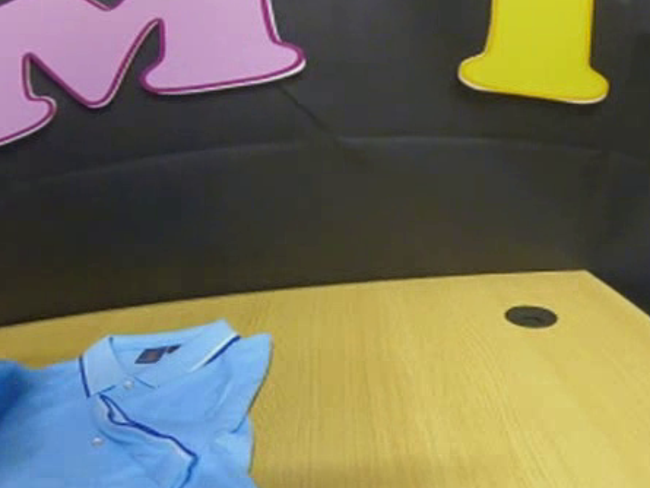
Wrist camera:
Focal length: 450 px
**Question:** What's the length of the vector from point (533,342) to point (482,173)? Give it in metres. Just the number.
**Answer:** 0.234

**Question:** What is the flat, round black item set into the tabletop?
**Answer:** A desk cable hole cover

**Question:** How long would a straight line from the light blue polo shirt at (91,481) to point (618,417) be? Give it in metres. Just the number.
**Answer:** 0.410

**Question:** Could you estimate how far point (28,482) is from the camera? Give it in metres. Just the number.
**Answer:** 0.245

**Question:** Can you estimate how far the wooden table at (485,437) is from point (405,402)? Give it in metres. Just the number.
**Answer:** 0.073

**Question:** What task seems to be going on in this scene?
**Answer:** It looks like a garment is being handled on a table, possibly to fold it.

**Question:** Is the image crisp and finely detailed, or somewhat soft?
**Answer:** The image is somewhat soft, with fine detail smeared.

